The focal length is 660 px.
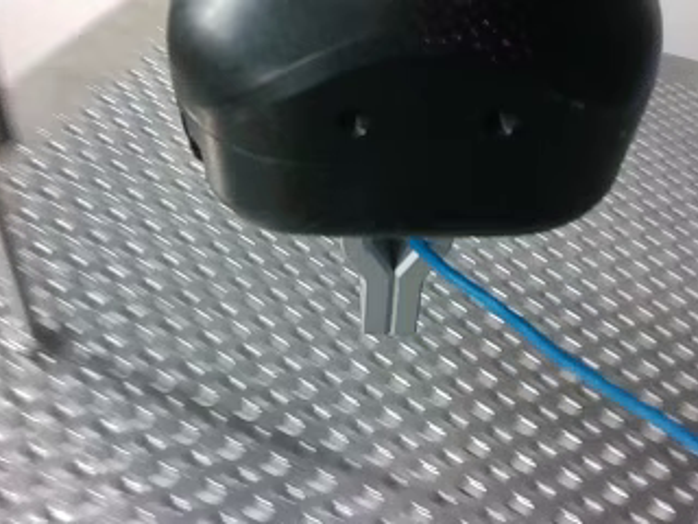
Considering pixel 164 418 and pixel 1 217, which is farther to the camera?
pixel 164 418

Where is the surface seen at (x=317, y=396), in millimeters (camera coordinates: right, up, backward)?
(-14, -61, -302)

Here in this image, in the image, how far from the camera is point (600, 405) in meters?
0.324

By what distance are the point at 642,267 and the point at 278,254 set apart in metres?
0.221

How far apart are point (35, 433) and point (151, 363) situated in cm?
5.5

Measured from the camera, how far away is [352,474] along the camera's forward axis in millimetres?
276

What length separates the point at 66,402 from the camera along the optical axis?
279 mm

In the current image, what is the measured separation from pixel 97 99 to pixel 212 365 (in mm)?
235

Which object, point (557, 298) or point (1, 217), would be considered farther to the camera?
point (557, 298)

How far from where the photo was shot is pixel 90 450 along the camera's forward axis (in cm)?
26.5

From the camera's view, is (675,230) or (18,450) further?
(675,230)

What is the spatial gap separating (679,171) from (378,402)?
32.7 centimetres

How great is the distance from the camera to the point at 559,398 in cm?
32.4

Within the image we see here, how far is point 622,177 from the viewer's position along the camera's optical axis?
477 millimetres

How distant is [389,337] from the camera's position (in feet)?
1.097

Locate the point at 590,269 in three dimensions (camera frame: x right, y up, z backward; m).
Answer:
(0.143, -0.005, -0.398)

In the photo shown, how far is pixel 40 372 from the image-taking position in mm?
288

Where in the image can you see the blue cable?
(587, 378)
